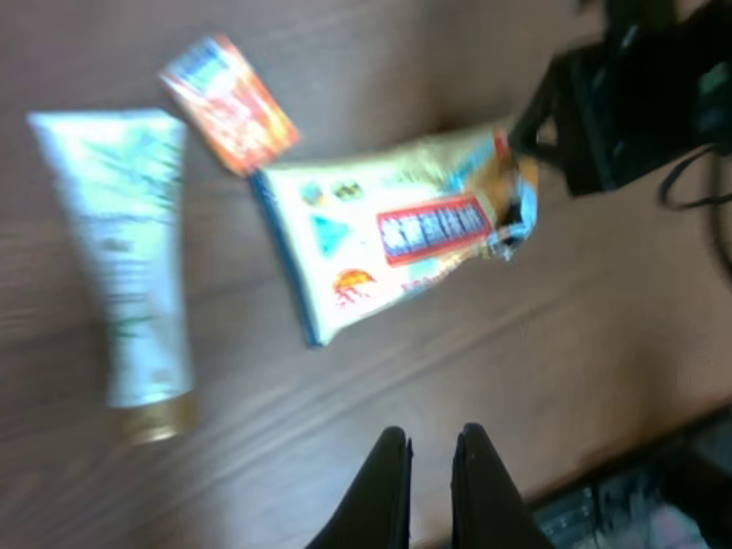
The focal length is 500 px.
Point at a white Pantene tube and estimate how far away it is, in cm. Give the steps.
Location: (113, 151)
Edge pixels: (106, 112), (117, 408)
Span in the image = √((117 - 106)² + (408 - 112)²) = 296 px
True span ≈ 19.0 cm
Distance = focal length × true span / span in the image = 500 × 19.0 / 296 = 32.1 cm
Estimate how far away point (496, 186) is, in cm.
38.4
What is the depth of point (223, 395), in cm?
38.0
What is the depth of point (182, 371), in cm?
33.1
